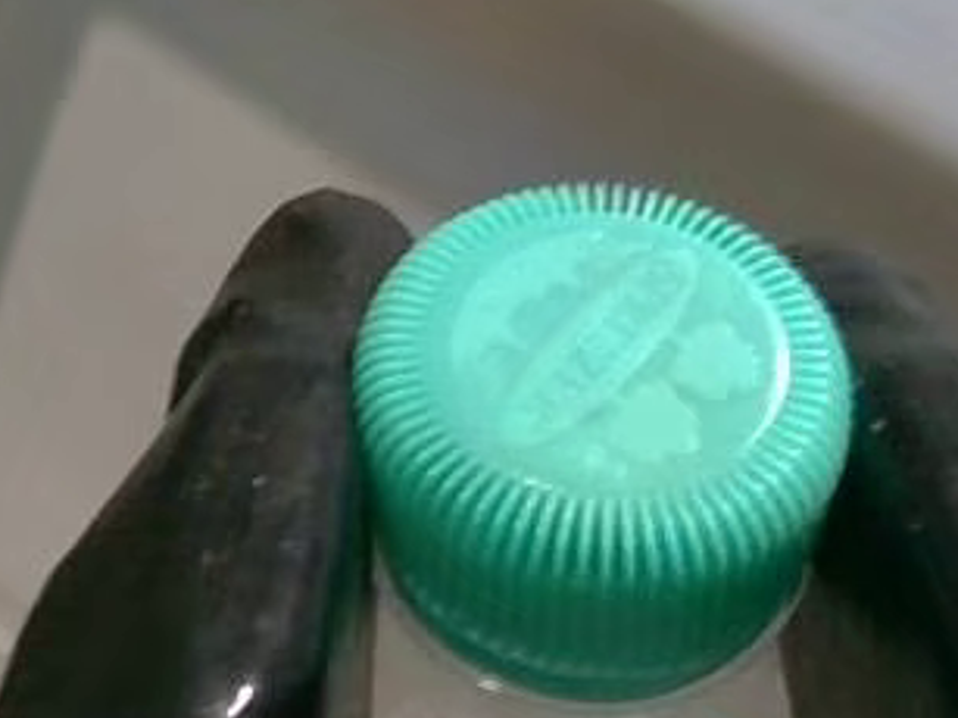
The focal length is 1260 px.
the teal ribbed cap, width
No need to be exact.
1 inch
